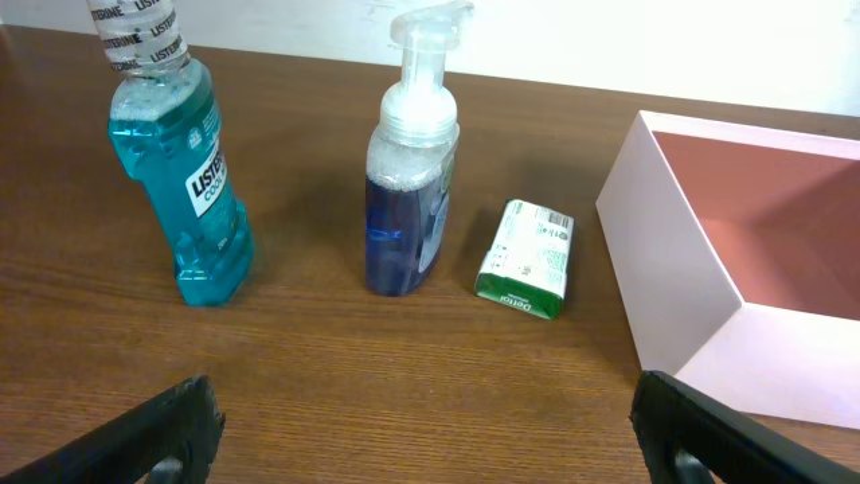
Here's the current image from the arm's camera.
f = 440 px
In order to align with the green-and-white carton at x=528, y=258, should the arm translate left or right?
right
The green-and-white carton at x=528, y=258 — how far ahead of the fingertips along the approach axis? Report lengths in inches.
7.7
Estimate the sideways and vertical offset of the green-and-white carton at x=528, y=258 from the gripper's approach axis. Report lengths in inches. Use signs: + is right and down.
2.6, 2.8
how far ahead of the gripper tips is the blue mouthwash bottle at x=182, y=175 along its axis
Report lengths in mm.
137
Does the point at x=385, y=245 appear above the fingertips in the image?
yes
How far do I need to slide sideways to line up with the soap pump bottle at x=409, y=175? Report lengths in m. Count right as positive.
-0.012
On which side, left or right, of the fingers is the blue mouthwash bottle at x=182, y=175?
left
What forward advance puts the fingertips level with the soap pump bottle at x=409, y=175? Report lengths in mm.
155
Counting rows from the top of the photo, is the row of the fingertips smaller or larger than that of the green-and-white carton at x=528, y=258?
larger
